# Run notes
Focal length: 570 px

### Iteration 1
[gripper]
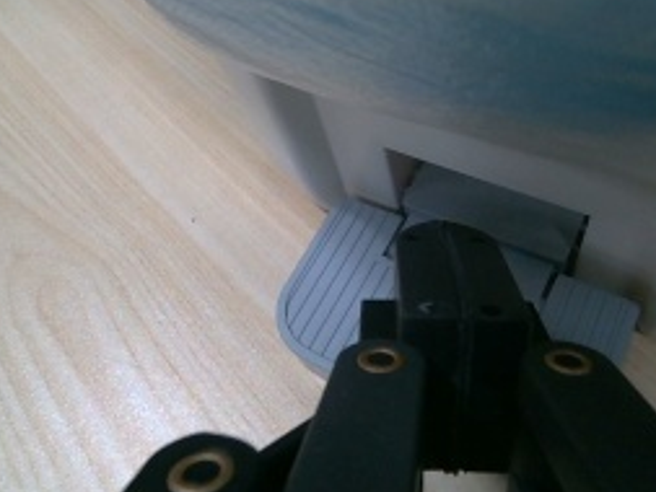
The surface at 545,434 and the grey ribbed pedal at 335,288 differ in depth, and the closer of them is the surface at 545,434.
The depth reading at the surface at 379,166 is 4.4 inches.

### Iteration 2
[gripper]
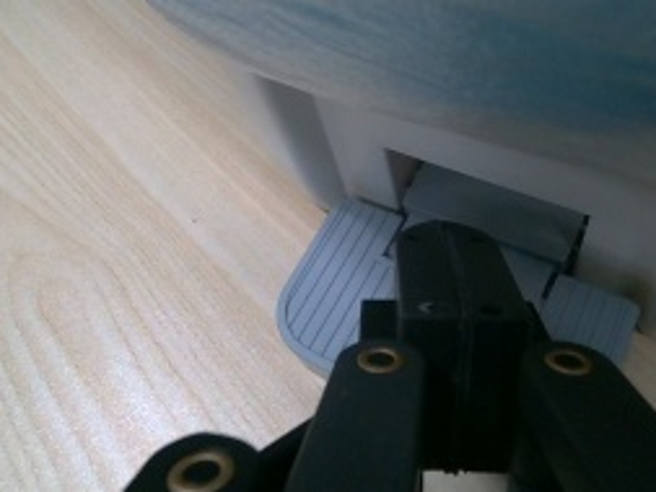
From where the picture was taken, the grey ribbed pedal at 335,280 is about 3.8 inches away.
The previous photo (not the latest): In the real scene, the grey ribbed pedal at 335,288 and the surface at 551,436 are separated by 1.7 inches, point to point.
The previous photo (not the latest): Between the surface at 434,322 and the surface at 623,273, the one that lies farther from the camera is the surface at 623,273.

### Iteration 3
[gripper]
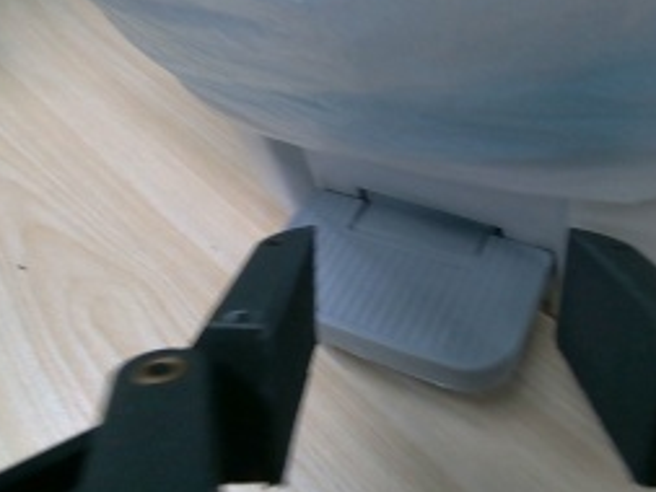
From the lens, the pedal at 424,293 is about 5.1 inches away.
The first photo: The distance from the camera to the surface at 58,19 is 8.5 inches.
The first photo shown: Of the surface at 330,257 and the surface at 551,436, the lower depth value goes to the surface at 551,436.
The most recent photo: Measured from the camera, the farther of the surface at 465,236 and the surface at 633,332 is the surface at 465,236.
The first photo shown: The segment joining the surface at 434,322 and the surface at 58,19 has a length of 8.2 inches.
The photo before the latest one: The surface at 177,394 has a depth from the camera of 5.0 inches.
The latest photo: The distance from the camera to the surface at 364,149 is 4.1 inches.
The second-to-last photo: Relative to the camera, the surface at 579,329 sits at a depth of 3.3 inches.
